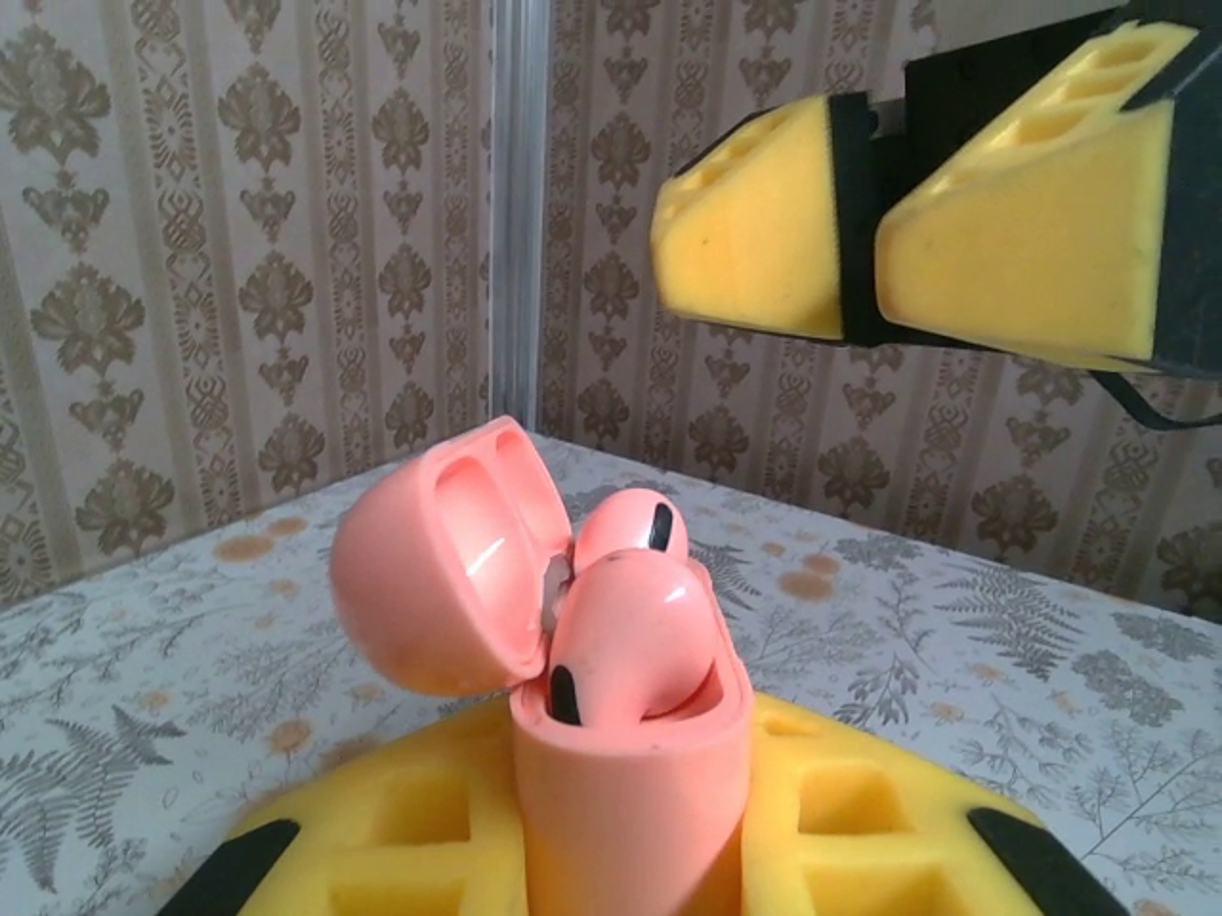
Looking at the lid, how wide is it? about 0.8 in
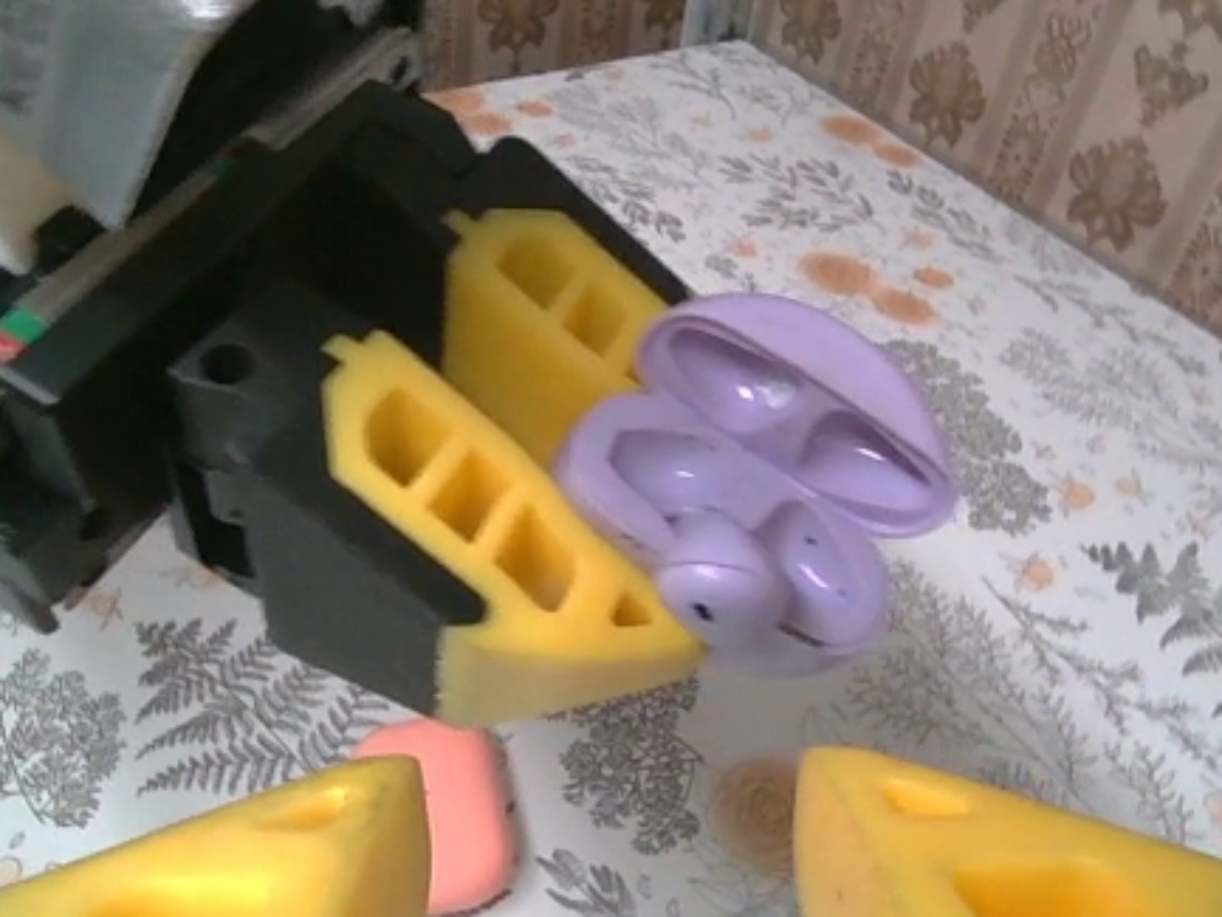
Looking at the earbud located at (x=721, y=582), how wide is it? about 0.7 in
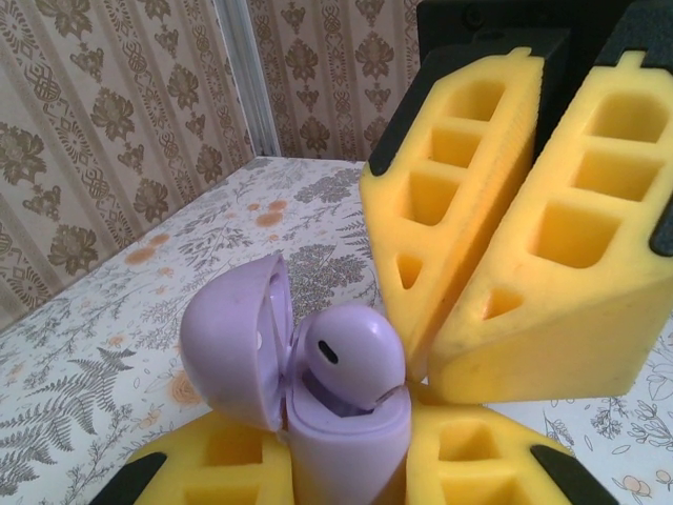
Looking at the seated purple earbud located at (x=353, y=351), how wide is it? about 0.6 in
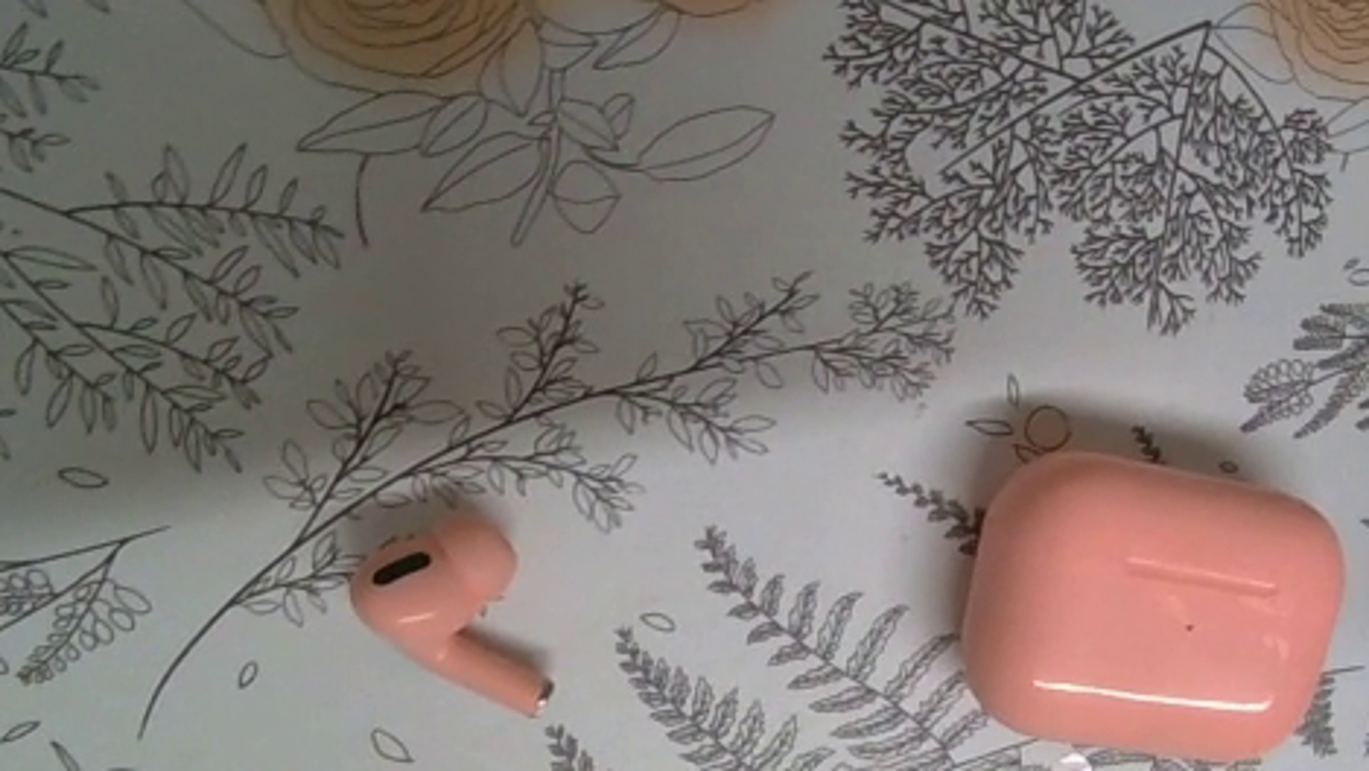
Looking at the pink charging case, how wide is it? about 2.3 in
